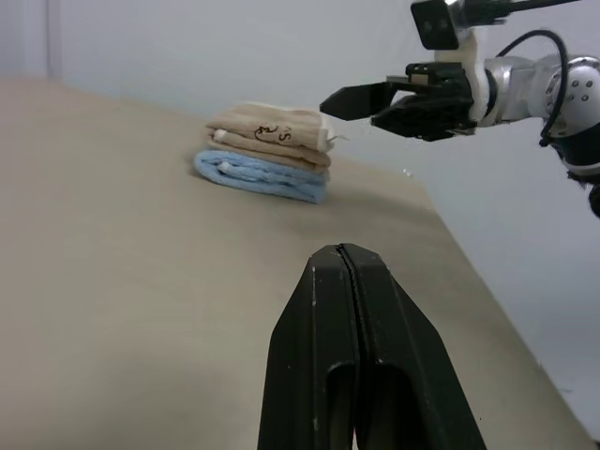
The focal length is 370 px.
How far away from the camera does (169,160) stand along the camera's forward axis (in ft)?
1.464

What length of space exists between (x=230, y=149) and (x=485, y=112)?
259 mm

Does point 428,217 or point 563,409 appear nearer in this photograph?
point 563,409

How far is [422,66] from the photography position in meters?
0.307

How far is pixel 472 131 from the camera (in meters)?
0.320

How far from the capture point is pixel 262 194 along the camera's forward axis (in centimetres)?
42.6

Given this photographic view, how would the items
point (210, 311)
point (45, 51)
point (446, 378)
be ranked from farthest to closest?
point (45, 51), point (210, 311), point (446, 378)

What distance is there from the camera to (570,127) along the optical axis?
319 millimetres

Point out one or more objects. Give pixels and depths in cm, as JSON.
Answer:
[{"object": "towel", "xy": [272, 124], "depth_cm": 41.1}, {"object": "blue cloth", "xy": [258, 173], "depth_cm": 41.2}]

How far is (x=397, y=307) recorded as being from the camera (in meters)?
0.067

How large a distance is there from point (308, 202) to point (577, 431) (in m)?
0.313

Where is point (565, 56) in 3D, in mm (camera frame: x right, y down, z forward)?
(226, -146, 307)

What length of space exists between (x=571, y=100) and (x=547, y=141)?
0.168 feet

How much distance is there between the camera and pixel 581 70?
0.297 meters

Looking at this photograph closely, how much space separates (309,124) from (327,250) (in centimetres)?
34.7

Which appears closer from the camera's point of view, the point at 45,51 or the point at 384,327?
the point at 384,327

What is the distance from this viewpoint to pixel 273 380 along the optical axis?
6.0cm

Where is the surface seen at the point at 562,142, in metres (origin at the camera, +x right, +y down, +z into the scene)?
(0.243, -0.079, 0.335)
